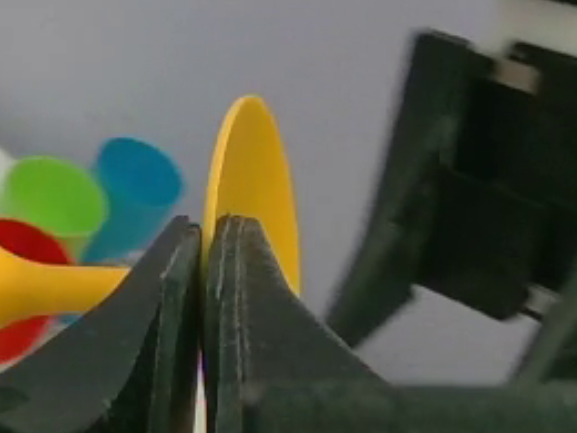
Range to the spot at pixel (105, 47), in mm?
Roughly 872 millimetres

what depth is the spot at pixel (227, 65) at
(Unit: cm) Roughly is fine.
Roughly 83 centimetres

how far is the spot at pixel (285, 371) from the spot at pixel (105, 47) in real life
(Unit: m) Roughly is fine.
Roughly 0.83 metres

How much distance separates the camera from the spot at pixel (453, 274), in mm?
Roughly 342 millimetres

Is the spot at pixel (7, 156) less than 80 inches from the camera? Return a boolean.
True

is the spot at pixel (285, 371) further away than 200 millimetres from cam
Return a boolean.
False

